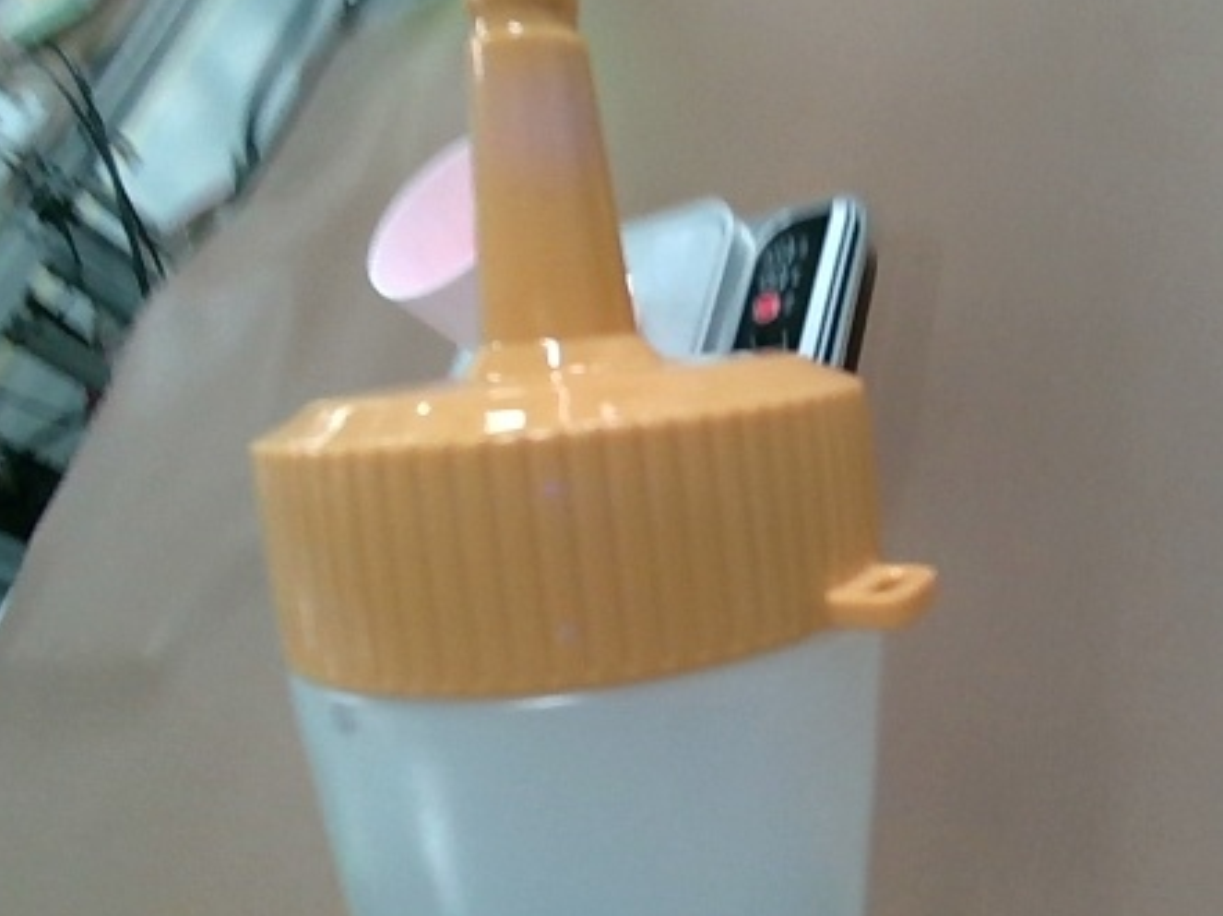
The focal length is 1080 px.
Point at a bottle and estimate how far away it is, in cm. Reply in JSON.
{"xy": [585, 590], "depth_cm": 8.3}
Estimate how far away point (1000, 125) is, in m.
0.438
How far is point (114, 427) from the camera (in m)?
0.770
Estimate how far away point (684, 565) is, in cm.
8.5
